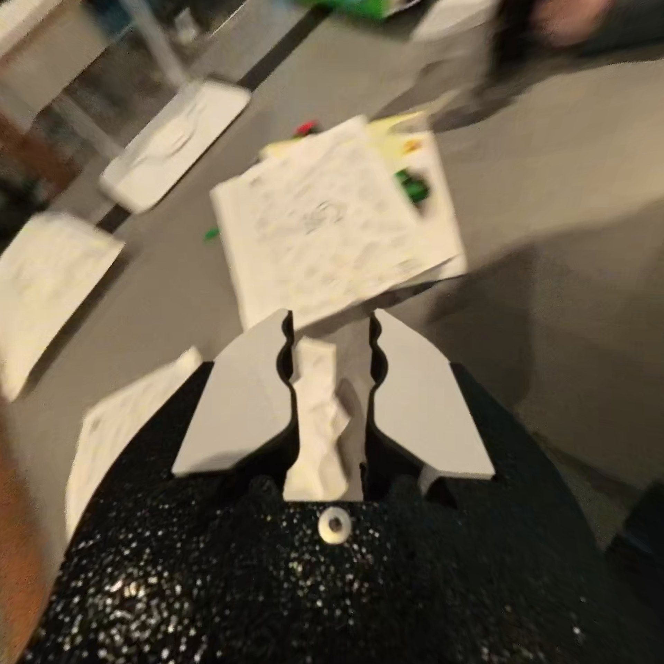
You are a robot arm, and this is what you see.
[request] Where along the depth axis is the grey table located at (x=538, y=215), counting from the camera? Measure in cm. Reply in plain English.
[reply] In camera coordinates, the grey table located at (x=538, y=215) has a depth of 22.8cm.
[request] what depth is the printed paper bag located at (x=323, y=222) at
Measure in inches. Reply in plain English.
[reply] Seen from the camera, the printed paper bag located at (x=323, y=222) lies at a depth of 10.0in.
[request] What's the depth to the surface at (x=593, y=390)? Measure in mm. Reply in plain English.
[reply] The distance from the camera to the surface at (x=593, y=390) is 179mm.
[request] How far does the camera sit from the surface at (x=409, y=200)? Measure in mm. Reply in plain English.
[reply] The estimated depth of the surface at (x=409, y=200) from the camera is 266mm.
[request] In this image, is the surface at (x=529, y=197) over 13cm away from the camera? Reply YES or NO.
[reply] YES.
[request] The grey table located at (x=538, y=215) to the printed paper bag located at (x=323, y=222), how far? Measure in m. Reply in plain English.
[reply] The estimated distance from the printed paper bag located at (x=323, y=222) to the grey table located at (x=538, y=215) is 0.179m.
